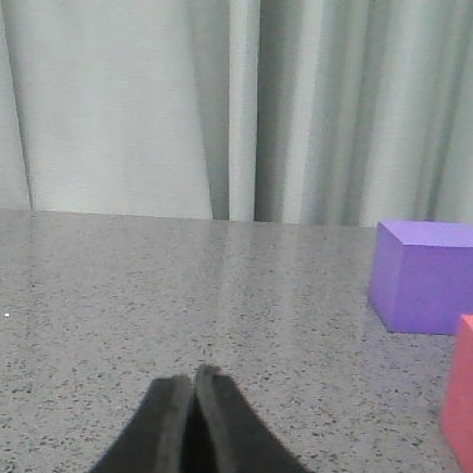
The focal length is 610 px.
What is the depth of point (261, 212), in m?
0.683
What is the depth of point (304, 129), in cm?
63.7
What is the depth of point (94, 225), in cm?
61.7
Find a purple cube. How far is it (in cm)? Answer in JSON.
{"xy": [435, 269], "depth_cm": 38.2}
